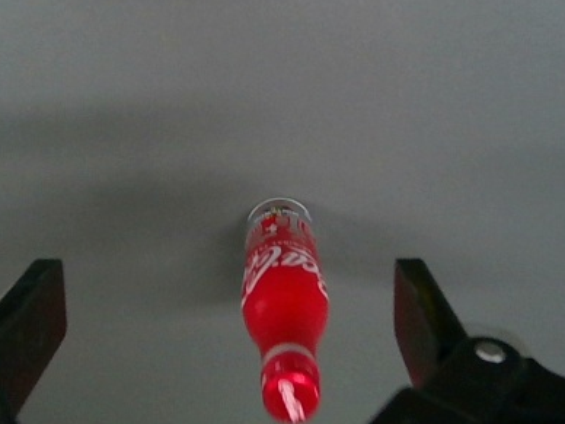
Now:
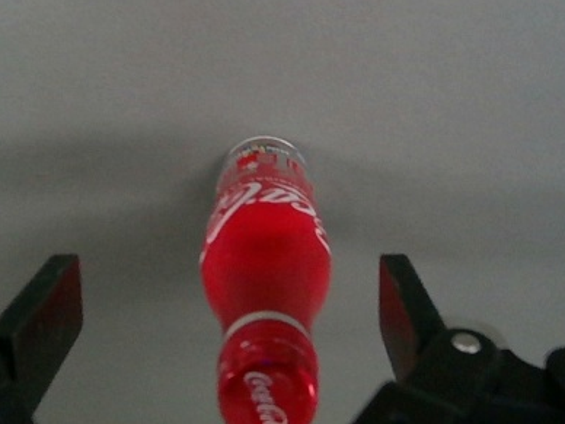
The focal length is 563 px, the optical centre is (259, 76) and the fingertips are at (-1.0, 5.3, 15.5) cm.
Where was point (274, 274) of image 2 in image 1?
[292, 317]
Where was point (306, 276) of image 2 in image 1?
[312, 318]
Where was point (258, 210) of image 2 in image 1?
[280, 271]
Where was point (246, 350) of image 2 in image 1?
[278, 372]
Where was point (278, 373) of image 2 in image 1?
[297, 386]
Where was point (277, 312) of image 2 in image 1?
[295, 344]
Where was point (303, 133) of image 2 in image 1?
[308, 194]
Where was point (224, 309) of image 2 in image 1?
[262, 341]
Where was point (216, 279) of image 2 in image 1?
[254, 319]
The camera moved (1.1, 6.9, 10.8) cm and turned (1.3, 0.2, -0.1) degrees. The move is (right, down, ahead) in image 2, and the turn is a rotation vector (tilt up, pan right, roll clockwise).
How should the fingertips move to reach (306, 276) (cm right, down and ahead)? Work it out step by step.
In image 1: (312, 318)
Lens distortion: small
With the camera's turn undone = (312, 318) rotated by (-1.3, -0.2, 0.1) degrees = (310, 333)
Disparity in y = 333 - 276 = 57 px
Pixels from centre = 333 - 76 = 257 px
Depth = (focal length · move down - pixels from centre · move ahead) / disparity = (563 · 6.9 - 257 · 10.8) / 57 = (3884.7 - 2775.6) / 57 = 1109.1 / 57 = 19.5 cm
Right of the camera = (x - centre x) · depth / focal length = (306 - 259) · 19.5 / 563 = 1.6 cm
Down from the camera = (y - centre y) · depth / focal length = (276 - 76) · 19.5 / 563 = 6.9 cm
Offset = (right, down, depth) - fingertips = (1.6, 6.9, 19.5) - (-1.0, 5.3, 15.5) = (2.6, 1.6, 4.0) cm
Would the fingertips close on that exact spot? no
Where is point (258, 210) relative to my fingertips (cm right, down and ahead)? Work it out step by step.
In image 1: (280, 271)
Lens distortion: small
With the camera's turn undone = (280, 271) rotated by (-1.3, -0.2, 0.1) degrees = (278, 285)
Disparity in y = 285 - 210 = 75 px
Pixels from centre = 285 - 76 = 209 px
Depth = (focal length · move down - pixels from centre · move ahead) / disparity = (563 · 6.9 - 209 · 10.8) / 75 = (3884.7 - 2257.2) / 75 = 1627.5 / 75 = 21.7 cm
Right of the camera = (x - centre x) · depth / focal length = (258 - 259) · 21.7 / 563 = 0.0 cm
Down from the camera = (y - centre y) · depth / focal length = (210 - 76) · 21.7 / 563 = 5.2 cm
Offset = (right, down, depth) - fingertips = (0.0, 5.2, 21.7) - (-1.0, 5.3, 15.5) = (1.0, -0.1, 6.2) cm
Would the fingertips close on that exact spot? no
